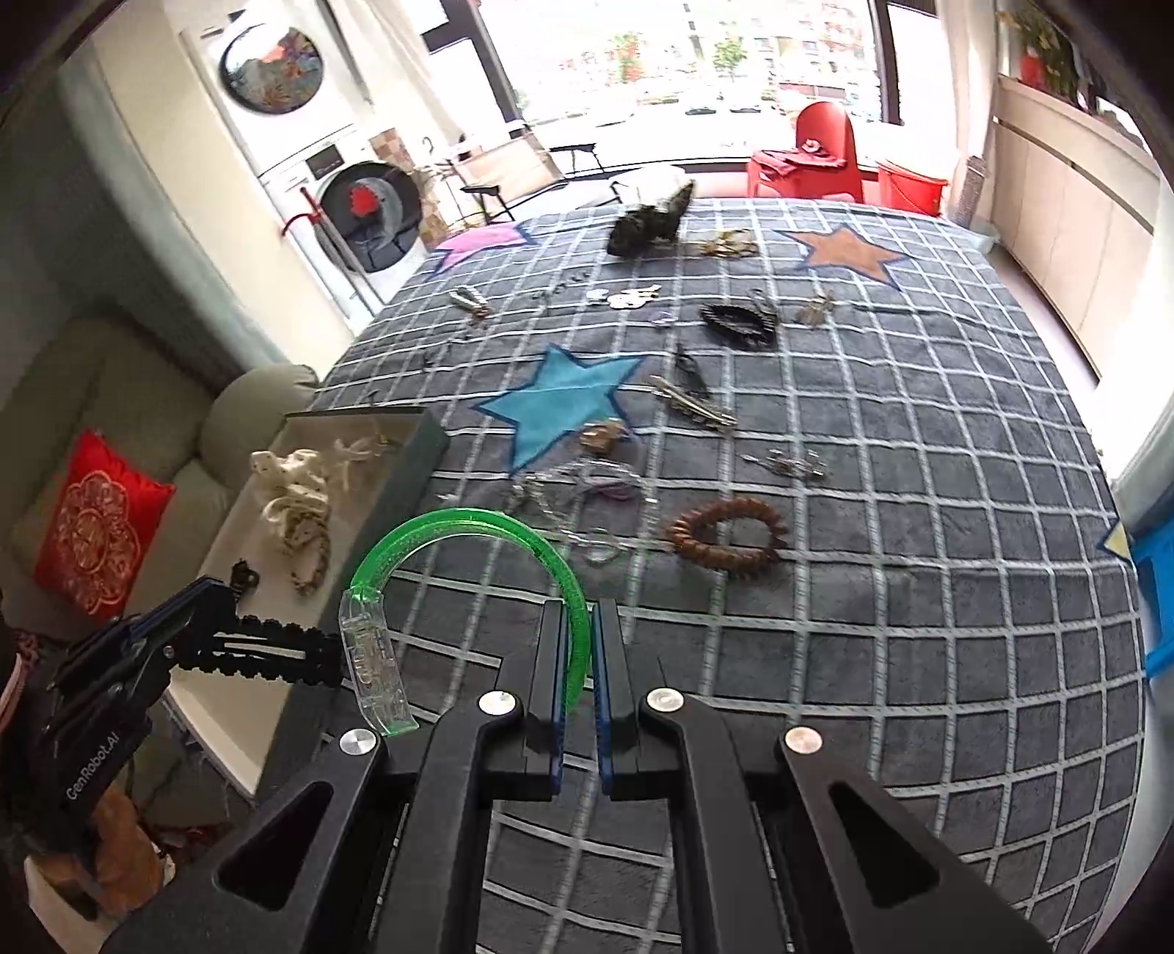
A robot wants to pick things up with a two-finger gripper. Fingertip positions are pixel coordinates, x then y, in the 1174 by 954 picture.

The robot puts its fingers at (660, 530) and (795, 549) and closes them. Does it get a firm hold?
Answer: Yes

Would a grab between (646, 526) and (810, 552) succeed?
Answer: Yes

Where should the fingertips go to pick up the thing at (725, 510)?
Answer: [[655, 534], [801, 543]]

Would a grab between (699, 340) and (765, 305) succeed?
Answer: Yes

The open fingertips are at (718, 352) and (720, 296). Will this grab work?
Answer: Yes

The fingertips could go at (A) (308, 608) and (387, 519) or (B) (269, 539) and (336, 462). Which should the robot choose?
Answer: B

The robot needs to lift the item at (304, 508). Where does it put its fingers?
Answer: [[269, 539], [337, 462]]

